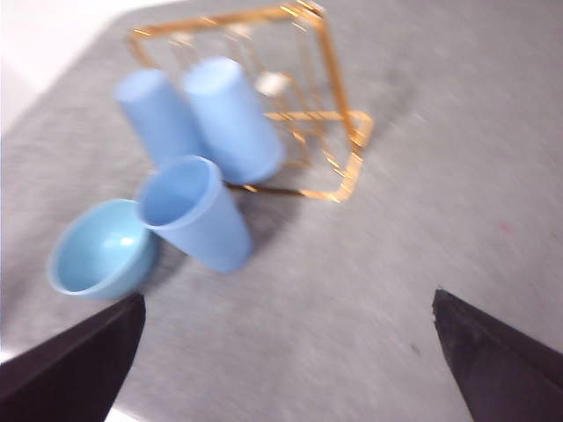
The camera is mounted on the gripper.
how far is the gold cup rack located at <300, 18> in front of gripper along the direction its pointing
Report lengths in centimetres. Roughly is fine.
around 27 cm
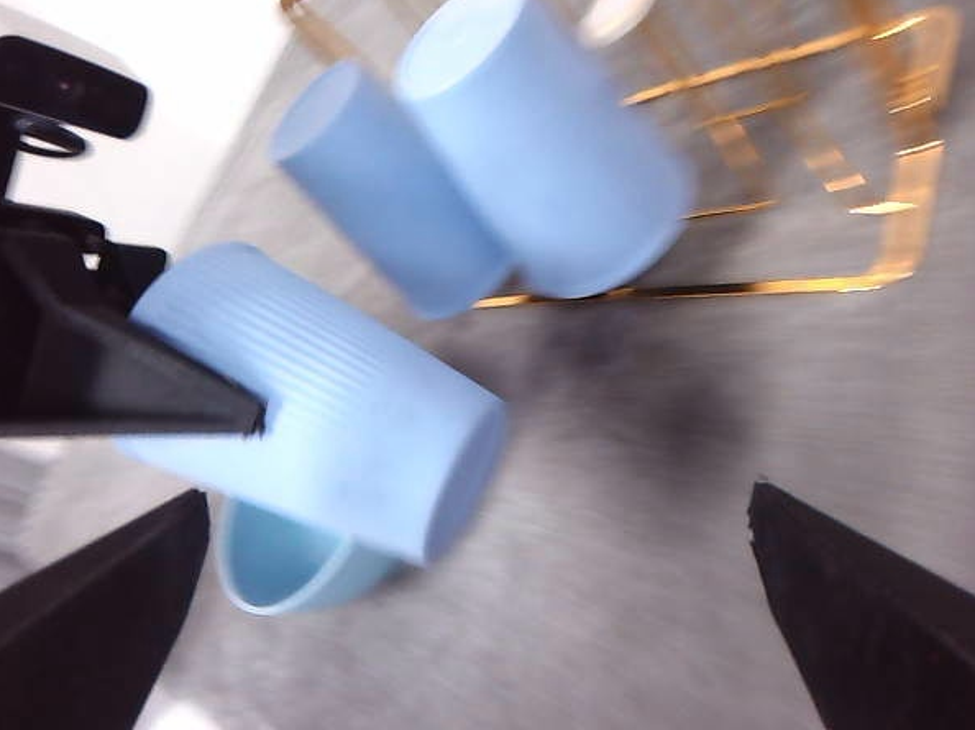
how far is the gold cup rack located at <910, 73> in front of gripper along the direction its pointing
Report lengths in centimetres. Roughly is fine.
around 18 cm
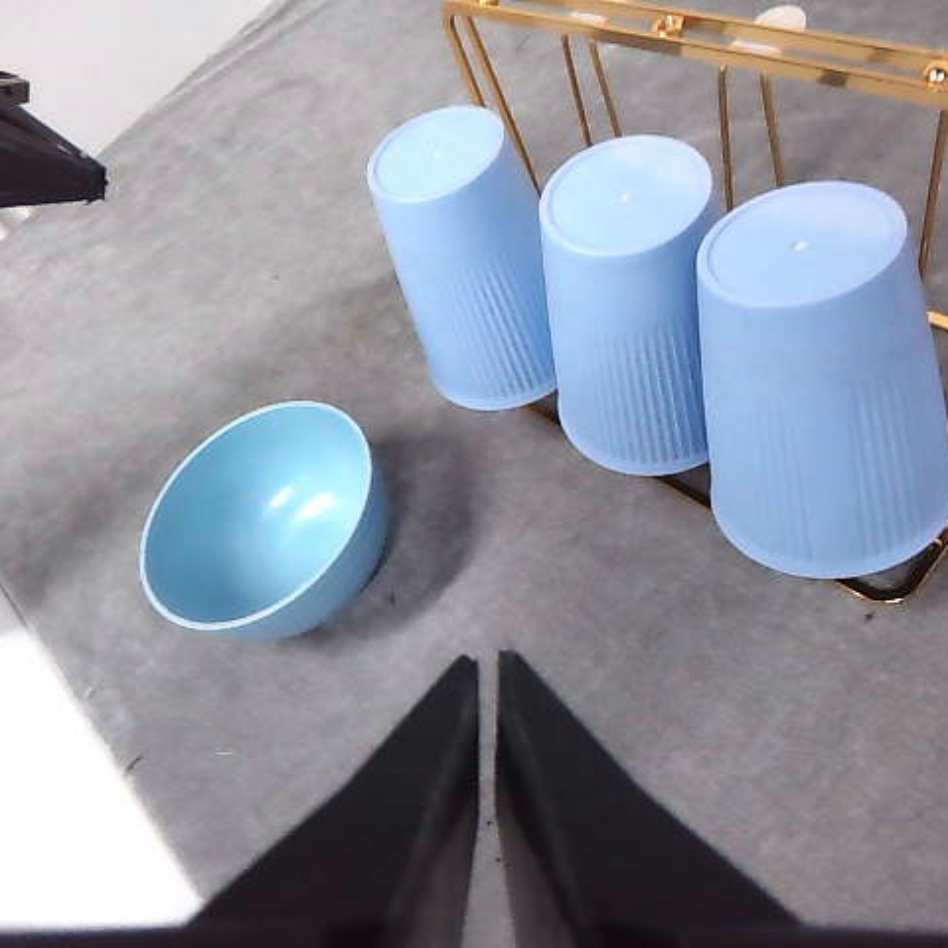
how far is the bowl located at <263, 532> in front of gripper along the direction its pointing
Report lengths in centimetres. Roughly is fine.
around 31 cm
